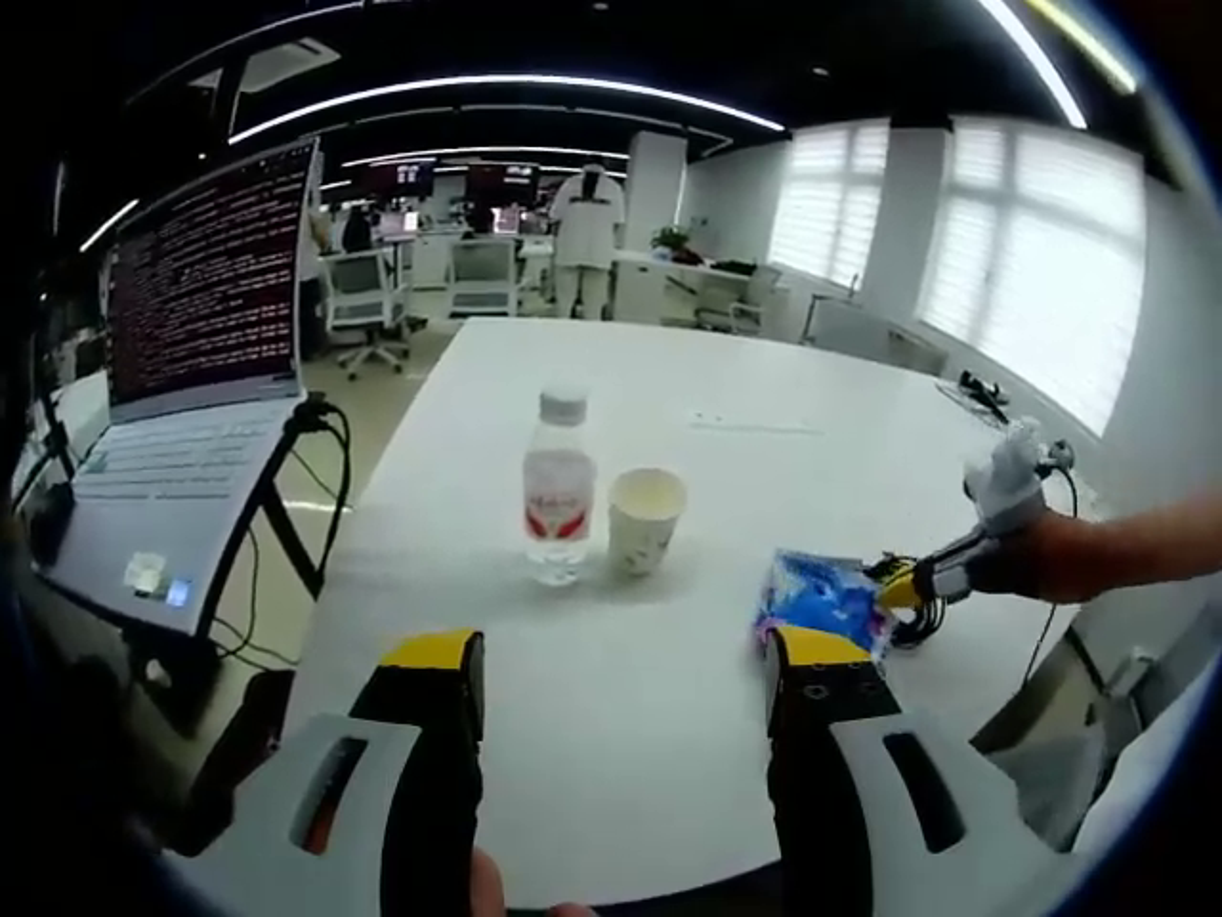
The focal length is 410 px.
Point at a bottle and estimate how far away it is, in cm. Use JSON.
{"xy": [558, 467], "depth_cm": 27.9}
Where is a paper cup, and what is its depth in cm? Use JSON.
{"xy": [646, 501], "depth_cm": 33.7}
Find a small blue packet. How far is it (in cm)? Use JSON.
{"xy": [821, 593], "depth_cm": 32.5}
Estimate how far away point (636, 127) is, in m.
4.568
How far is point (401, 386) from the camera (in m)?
2.298
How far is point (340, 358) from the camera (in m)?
2.447
